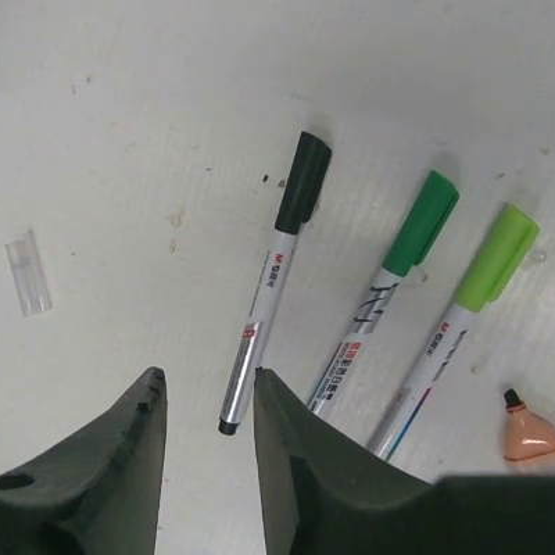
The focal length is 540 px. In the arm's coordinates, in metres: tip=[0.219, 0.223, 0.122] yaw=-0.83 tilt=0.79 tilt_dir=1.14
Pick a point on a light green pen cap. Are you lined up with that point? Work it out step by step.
Light green pen cap: at (514, 231)
Spot straight below the gripper: (296, 319)
Offset right in the image: about 0.083 m
Offset up in the image: about 0.041 m
Image right, in the arm's axes = (cos(yaw), sin(yaw)) = (cos(-0.83), sin(-0.83)) = (0.675, -0.738)
Image up, in the arm's axes = (-sin(yaw), cos(yaw)) = (0.738, 0.675)
Move = offset right * image right + offset up * image up = 0.083 * (0.675, -0.738) + 0.041 * (0.738, 0.675) = (0.086, -0.034) m
Target = tip + move = (0.219, 0.223) + (0.086, -0.034) = (0.305, 0.189) m
Length of the move = sqrt(0.086^2 + (-0.034)^2) = 0.092 m
Lined up (within 0.02 m)? 0.092 >= 0.02, so no
